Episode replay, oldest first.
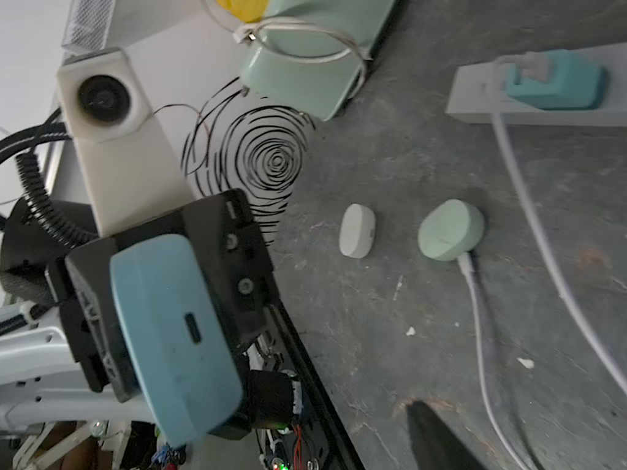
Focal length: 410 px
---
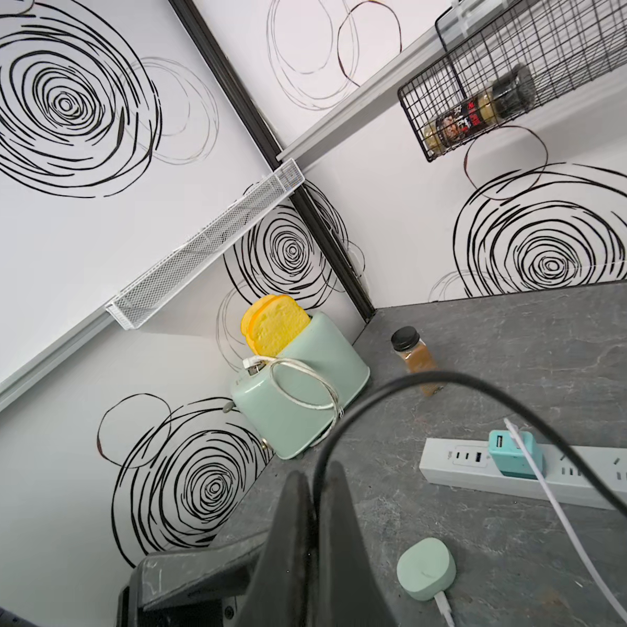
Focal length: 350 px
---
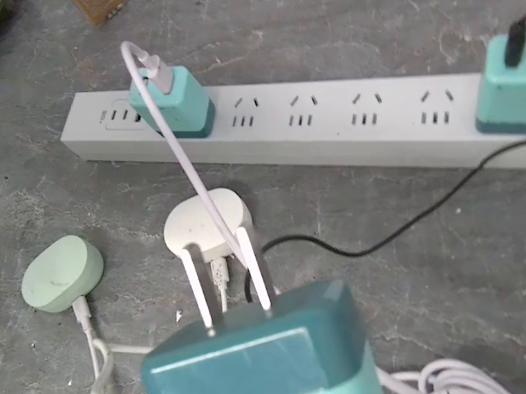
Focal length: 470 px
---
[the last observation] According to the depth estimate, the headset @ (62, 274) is 33 cm from the camera.
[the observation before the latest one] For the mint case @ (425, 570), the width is 6 cm.
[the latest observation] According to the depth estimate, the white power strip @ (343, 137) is 31 cm from the camera.
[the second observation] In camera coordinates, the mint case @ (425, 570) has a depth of 38 cm.
